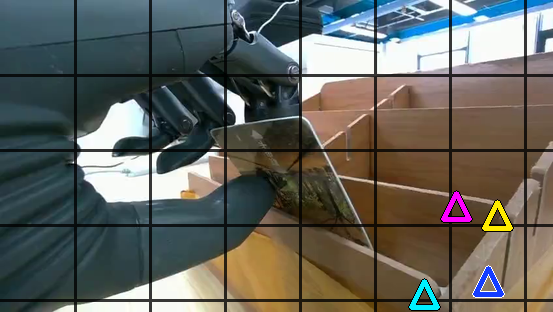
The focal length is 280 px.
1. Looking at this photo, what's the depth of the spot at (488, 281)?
2.9 inches
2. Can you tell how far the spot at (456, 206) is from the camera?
3.4 inches
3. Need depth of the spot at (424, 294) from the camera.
2.8 inches
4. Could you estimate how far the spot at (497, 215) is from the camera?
3.1 inches
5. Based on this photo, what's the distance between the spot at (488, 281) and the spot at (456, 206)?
0.9 inches
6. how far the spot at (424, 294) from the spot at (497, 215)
1.2 inches
